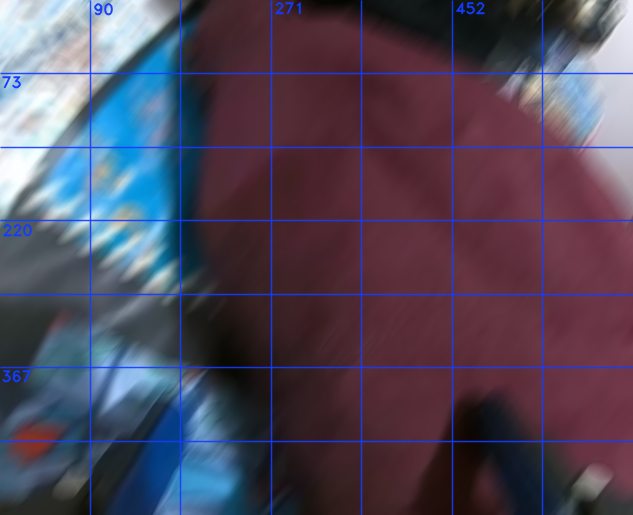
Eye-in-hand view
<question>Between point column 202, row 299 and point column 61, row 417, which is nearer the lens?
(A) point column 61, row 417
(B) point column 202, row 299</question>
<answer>(A) point column 61, row 417</answer>
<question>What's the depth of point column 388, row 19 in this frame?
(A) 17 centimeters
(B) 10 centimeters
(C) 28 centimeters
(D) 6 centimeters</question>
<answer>(A) 17 centimeters</answer>
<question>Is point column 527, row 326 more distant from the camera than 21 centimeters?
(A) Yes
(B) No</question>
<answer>(B) No</answer>
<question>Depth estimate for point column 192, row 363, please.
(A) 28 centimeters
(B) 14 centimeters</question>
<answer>(B) 14 centimeters</answer>
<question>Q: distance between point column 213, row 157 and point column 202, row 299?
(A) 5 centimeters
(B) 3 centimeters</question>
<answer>(A) 5 centimeters</answer>
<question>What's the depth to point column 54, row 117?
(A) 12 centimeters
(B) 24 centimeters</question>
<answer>(A) 12 centimeters</answer>
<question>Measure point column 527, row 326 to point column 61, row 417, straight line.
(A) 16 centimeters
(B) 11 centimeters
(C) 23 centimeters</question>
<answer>(A) 16 centimeters</answer>
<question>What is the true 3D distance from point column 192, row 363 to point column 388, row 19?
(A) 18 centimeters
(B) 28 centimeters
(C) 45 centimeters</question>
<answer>(A) 18 centimeters</answer>
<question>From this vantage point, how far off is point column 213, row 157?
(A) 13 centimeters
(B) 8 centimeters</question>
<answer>(A) 13 centimeters</answer>
